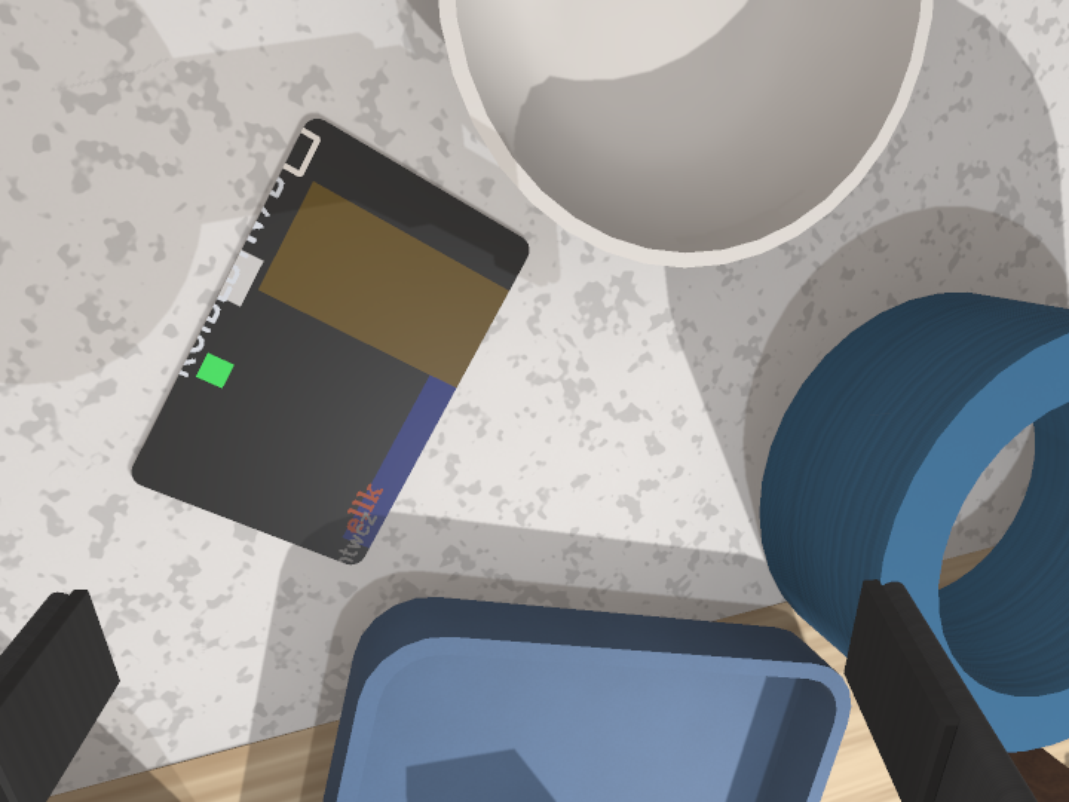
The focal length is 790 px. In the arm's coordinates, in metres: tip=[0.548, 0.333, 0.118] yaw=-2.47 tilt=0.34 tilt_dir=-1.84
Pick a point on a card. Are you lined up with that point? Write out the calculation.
Card: at (331, 348)
Where the gripper would land: (406, 446)
Error right in the picture ~ -0.014 m
Error up in the picture ~ 0.024 m
Picture right, in the arm's axes = (cos(yaw), sin(yaw)) = (cos(-2.47), sin(-2.47)) = (-0.783, -0.622)
Picture up, in the arm's axes = (-sin(yaw), cos(yaw)) = (0.622, -0.783)
Move = error right * picture right + error up * picture up = -0.014 * (-0.783, -0.622) + 0.024 * (0.622, -0.783) = (0.026, -0.010) m
Goal = tip + move = (0.548, 0.333) + (0.026, -0.010) = (0.574, 0.323) m
Distance to move = sqrt(0.026**2 + (-0.010)**2) = 0.028 m
Lined up (within 0.02 m)? 0.028 >= 0.02, so no
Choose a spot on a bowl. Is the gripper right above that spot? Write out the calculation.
Bowl: at (686, 112)
Where the gripper would land: (406, 446)
Error right in the picture ~ 0.066 m
Error up in the picture ~ 0.072 m
Picture right, in the arm's axes = (cos(yaw), sin(yaw)) = (cos(-2.47), sin(-2.47)) = (-0.783, -0.622)
Picture up, in the arm's axes = (-sin(yaw), cos(yaw)) = (0.622, -0.783)
Move = error right * picture right + error up * picture up = 0.066 * (-0.783, -0.622) + 0.072 * (0.622, -0.783) = (-0.007, -0.097) m
Goal = tip + move = (0.548, 0.333) + (-0.007, -0.097) = (0.541, 0.236) m
Distance to move = sqrt((-0.007)**2 + (-0.097)**2) = 0.097 m
Lined up (within 0.02 m)? 0.097 >= 0.02, so no
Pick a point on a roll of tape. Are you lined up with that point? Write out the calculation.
Roll of tape: at (904, 484)
Where the gripper would land: (406, 446)
Error right in the picture ~ 0.097 m
Error up in the picture ~ -0.005 m
Picture right, in the arm's axes = (cos(yaw), sin(yaw)) = (cos(-2.47), sin(-2.47)) = (-0.783, -0.622)
Picture up, in the arm's axes = (-sin(yaw), cos(yaw)) = (0.622, -0.783)
Move = error right * picture right + error up * picture up = 0.097 * (-0.783, -0.622) + (-0.005) * (0.622, -0.783) = (-0.079, -0.056) m
Goal = tip + move = (0.548, 0.333) + (-0.079, -0.056) = (0.469, 0.277) m
Distance to move = sqrt((-0.079)**2 + (-0.056)**2) = 0.097 m
Lined up (within 0.02 m)? 0.097 >= 0.02, so no
